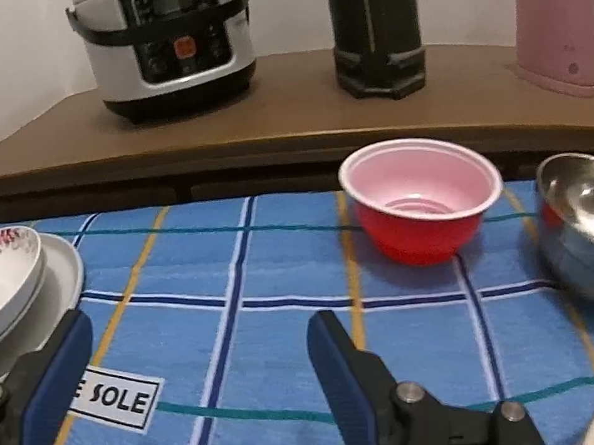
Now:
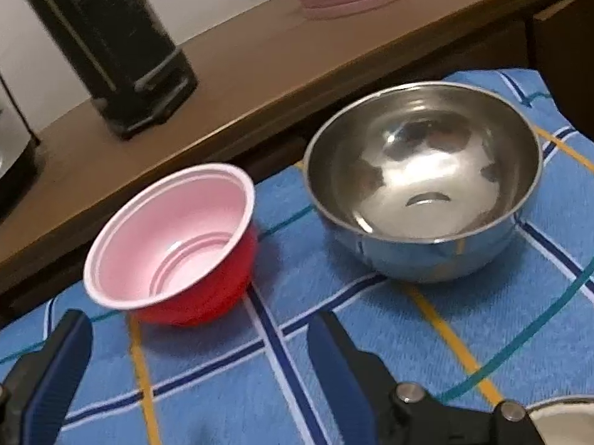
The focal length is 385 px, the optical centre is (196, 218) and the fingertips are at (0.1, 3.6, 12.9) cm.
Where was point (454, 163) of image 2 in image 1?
out of view
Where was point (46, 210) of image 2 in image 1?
[262, 121]
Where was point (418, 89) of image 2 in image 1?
out of view
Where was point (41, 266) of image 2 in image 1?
[249, 164]
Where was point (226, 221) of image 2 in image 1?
[452, 200]
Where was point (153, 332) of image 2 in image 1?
[367, 256]
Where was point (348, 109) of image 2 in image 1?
[568, 155]
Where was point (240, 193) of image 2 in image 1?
[484, 182]
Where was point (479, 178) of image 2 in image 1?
out of view
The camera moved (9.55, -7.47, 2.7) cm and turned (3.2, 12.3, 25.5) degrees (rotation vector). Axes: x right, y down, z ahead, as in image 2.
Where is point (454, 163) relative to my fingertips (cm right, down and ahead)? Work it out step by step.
Match in image 1: out of view, so can't triangulate
Estimated depth ≈ 18.7 cm
Right of the camera ≈ 15.2 cm
Down from the camera ≈ -3.2 cm
Offset = (right, down, depth) - fingertips = (15.2, -3.2, 18.7) - (0.1, 3.6, 12.9) = (15.1, -6.8, 5.8) cm
Would the fingertips close on that exact spot? no
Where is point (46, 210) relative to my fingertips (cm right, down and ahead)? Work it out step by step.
Match in image 1: (262, 121)
Lens distortion: too large to triangulate
Estimated depth ≈ 35.0 cm
Right of the camera ≈ -14.3 cm
Down from the camera ≈ -0.7 cm
Offset = (right, down, depth) - fingertips = (-14.3, -0.7, 35.0) - (0.1, 3.6, 12.9) = (-14.4, -4.3, 22.1) cm
Would the fingertips close on that exact spot? no
